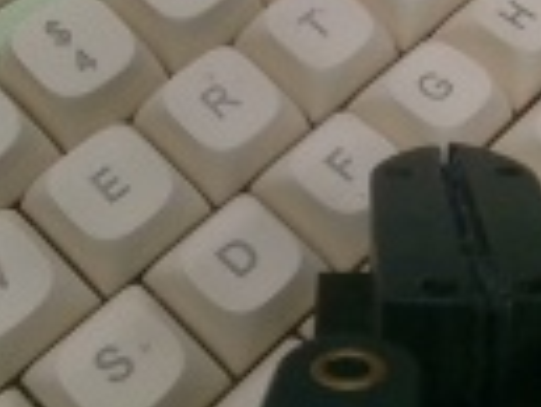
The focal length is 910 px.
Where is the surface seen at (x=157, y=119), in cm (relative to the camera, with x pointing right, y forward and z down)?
(-1.5, 12.4, -1.1)

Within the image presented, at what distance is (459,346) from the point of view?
0.07 metres

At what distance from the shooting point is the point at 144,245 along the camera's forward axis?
0.387 feet

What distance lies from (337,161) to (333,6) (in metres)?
0.03

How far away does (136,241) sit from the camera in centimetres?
11.7

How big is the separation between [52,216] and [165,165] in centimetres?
1.5

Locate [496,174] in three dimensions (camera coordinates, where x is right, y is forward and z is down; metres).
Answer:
(0.022, 0.088, -0.003)

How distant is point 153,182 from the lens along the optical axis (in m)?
0.12

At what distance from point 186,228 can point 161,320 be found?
15mm

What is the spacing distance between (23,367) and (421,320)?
59 millimetres

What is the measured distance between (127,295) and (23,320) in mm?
12

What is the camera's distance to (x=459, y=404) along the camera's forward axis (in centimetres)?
7.3

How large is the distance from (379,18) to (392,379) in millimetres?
80

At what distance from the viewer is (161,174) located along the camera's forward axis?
0.12 meters

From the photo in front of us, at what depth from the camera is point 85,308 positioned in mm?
116

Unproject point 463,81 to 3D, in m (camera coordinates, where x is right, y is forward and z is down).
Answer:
(0.028, 0.127, -0.017)

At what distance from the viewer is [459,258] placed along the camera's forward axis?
0.08 metres

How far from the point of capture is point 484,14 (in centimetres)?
13.4
